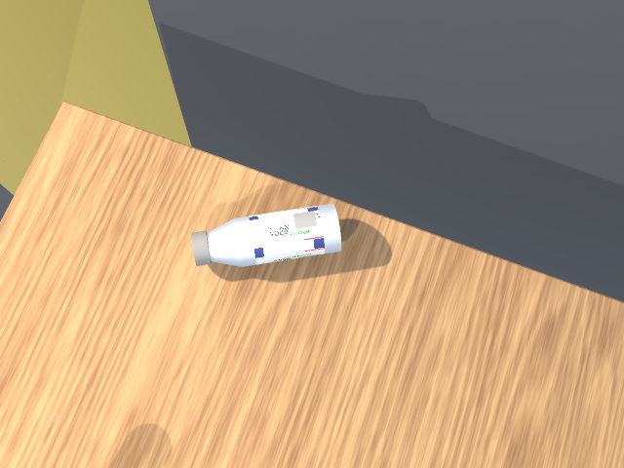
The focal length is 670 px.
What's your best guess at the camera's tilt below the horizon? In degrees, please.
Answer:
74
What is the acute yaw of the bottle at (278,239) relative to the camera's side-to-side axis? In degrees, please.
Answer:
10
